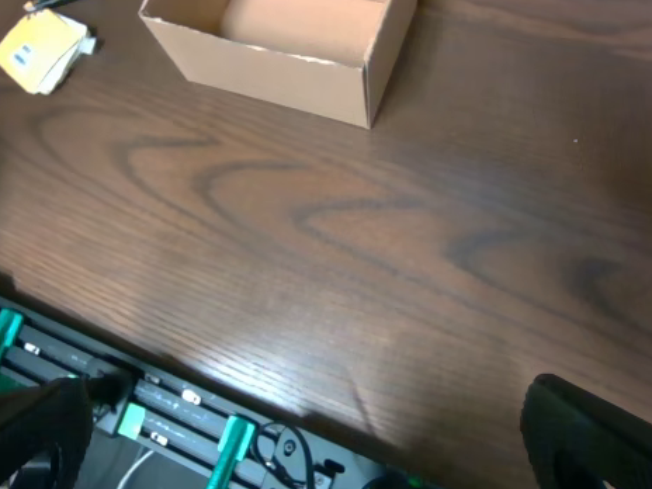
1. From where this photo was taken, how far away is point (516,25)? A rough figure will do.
42 cm
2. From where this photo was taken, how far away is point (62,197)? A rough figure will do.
44 cm
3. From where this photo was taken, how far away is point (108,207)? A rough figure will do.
43 cm
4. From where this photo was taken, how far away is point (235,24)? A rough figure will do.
46 cm
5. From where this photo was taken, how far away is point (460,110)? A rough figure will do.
41 cm
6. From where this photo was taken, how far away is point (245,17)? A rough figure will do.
46 cm
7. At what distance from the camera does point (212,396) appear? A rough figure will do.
36 cm
